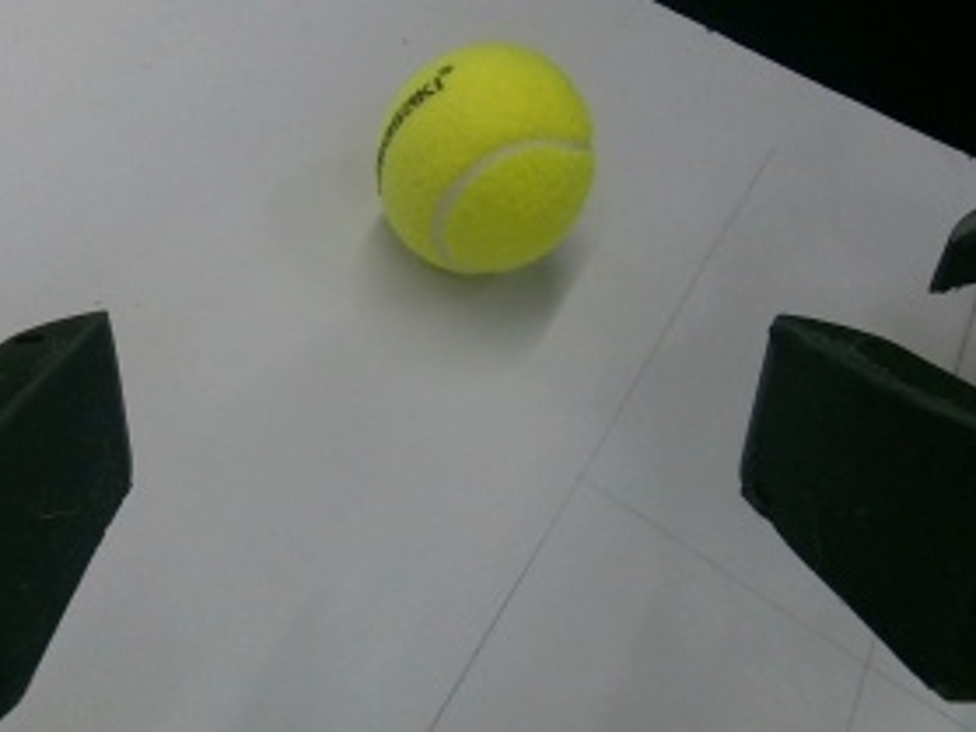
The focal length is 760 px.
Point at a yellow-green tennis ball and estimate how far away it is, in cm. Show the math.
Location: (488, 127)
Edges: (379, 157), (592, 157)
Size in pixels = 592 − 379 = 213 px
Real size ≈ 6.1 cm
Depth = focal length × real size / size in pixels = 760 × 6.1 / 213 = 21.8 cm
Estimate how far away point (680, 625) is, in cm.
20.7
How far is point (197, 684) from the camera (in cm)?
17.9
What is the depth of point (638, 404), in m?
0.241
